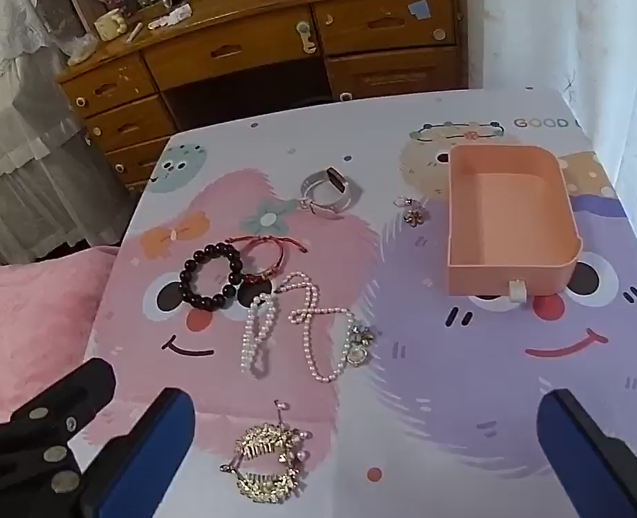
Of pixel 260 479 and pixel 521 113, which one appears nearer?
pixel 260 479

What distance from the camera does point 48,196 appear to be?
134.8cm

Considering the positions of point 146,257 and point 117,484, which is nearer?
point 117,484

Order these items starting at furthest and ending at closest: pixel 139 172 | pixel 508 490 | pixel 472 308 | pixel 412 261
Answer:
pixel 139 172, pixel 412 261, pixel 472 308, pixel 508 490

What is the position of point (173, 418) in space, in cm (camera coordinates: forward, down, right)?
(10.1, 4.1, -3.9)

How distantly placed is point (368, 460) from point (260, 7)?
0.984 meters

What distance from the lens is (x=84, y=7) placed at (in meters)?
1.112

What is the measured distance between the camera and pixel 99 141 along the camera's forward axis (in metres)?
1.267

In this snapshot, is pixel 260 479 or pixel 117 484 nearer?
pixel 117 484

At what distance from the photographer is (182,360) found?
0.433m

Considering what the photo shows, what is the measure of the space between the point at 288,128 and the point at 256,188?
0.130 metres

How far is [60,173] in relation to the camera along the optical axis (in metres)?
1.254

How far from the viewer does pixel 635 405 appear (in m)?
0.281

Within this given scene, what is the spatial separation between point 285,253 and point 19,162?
131.2 cm

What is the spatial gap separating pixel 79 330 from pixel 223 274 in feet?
1.380

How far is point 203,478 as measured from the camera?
1.147ft

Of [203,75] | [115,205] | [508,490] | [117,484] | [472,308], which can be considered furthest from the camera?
[115,205]

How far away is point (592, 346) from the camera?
1.072 feet

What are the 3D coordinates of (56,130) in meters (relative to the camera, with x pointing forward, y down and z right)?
(1.201, -0.438, -0.908)

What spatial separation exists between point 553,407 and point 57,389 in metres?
0.157

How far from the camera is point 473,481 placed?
29.3 centimetres

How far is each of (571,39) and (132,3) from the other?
1492 mm

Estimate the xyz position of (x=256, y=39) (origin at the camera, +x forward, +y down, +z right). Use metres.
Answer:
(0.970, -0.556, -0.170)
